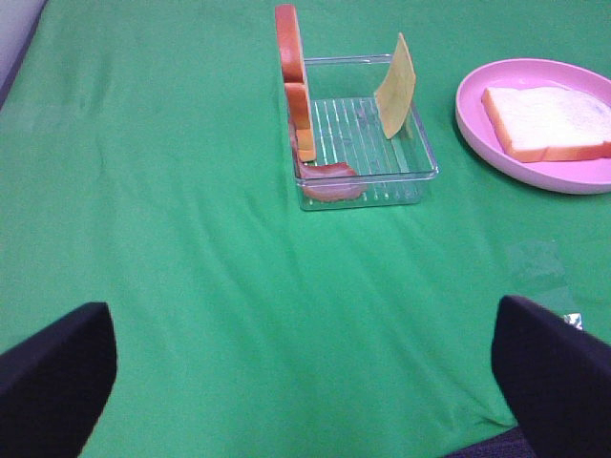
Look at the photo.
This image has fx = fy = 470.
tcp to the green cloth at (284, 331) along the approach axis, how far Approximately 21.8 centimetres.
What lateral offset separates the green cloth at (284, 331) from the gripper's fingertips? Left: 1.2 centimetres.
